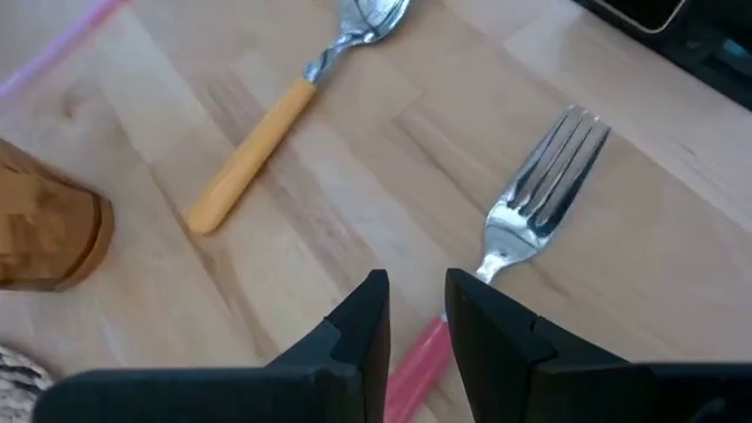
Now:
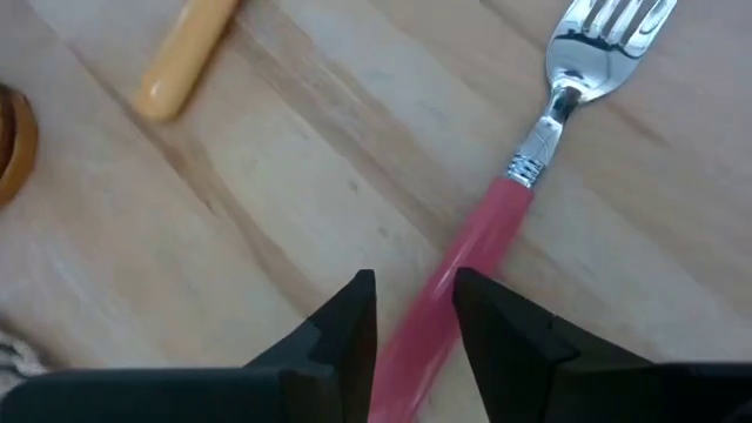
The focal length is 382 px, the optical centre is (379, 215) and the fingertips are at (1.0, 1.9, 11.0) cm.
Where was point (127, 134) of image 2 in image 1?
[178, 241]
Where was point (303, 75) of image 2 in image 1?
[310, 211]
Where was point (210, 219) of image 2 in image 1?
[226, 313]
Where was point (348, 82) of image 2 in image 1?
[341, 221]
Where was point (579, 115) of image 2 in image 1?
[507, 268]
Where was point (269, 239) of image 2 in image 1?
[265, 332]
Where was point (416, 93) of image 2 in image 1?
[389, 235]
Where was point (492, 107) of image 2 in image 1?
[444, 252]
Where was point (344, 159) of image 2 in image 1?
[330, 278]
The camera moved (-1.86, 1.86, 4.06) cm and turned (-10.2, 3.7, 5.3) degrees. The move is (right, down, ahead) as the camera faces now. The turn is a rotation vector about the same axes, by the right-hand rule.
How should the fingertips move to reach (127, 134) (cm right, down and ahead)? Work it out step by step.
Same point in image 1: (178, 241)
Lens distortion: small
With the camera's turn undone = (178, 241) rotated by (10.2, -3.7, -5.3) degrees = (146, 193)
Disparity in y = 193 − 134 = 59 px
Pixels from centre = 193 − 215 = -22 px
Depth = (focal length × move down − pixels from centre × move ahead) / disparity = (382 × 1.86 − (-22) × 4.06) / 59 = (710.52 − (-89.32)) / 59 = 799.84 / 59 = 13.6 cm
Right of the camera = (x − centre x) × depth / focal length = (127 − 379) × 13.6 / 382 = -9.0 cm
Down from the camera = (y − centre y) × depth / focal length = (134 − 215) × 13.6 / 382 = -2.9 cm
From the fingertips = (right, down, depth) − fingertips = (-9.0, -2.9, 13.6) − (1.0, 1.9, 11.0) = (-10.0, -4.8, 2.6) cm
Would the fingertips close on that exact spot? no
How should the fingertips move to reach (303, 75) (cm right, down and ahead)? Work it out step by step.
Same point in image 1: (310, 211)
Lens distortion: small
With the camera's turn undone = (310, 211) rotated by (10.2, -3.7, -5.3) degrees = (280, 149)
Disparity in y = 149 − 75 = 74 px
Pixels from centre = 149 − 215 = -66 px
Depth = (focal length × move down − pixels from centre × move ahead) / disparity = (382 × 1.86 − (-66) × 4.06) / 74 = (710.52 − (-267.96)) / 74 = 978.48 / 74 = 13.2 cm
Right of the camera = (x − centre x) × depth / focal length = (303 − 379) × 13.2 / 382 = -2.6 cm
Down from the camera = (y − centre y) × depth / focal length = (75 − 215) × 13.2 / 382 = -4.8 cm
From the fingertips = (right, down, depth) − fingertips = (-2.6, -4.8, 13.2) − (1.0, 1.9, 11.0) = (-3.6, -6.7, 2.2) cm
Would the fingertips close on that exact spot? no
